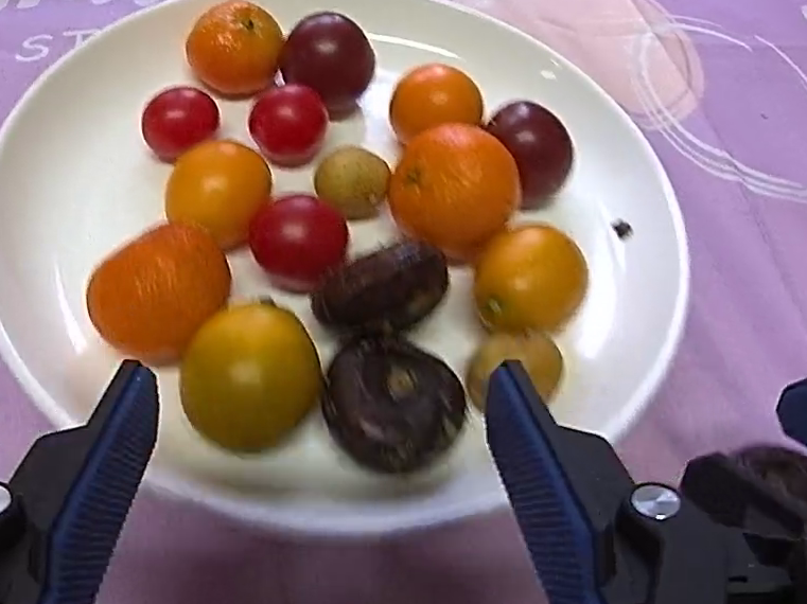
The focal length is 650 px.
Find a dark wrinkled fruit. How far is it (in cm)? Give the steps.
Location: (390, 396)
Edges: (327, 371), (454, 442)
Apparent size = √((454 - 327)² + (442 - 371)²) = 145 px
Actual size ≈ 4.0 cm
Distance = focal length × actual size / apparent size = 650 × 4.0 / 145 = 17.9 cm
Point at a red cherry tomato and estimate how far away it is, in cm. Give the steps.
Location: (296, 238)
Edges: (263, 270), (332, 207)
Apparent size = √((332 - 263)² + (270 - 207)²) = 93 px
Actual size ≈ 2.9 cm
Distance = focal length × actual size / apparent size = 650 × 2.9 / 93 = 20.3 cm
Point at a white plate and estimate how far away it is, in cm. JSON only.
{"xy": [72, 181], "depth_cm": 23.9}
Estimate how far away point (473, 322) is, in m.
0.216
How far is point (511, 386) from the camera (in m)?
0.108
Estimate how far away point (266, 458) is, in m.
0.171
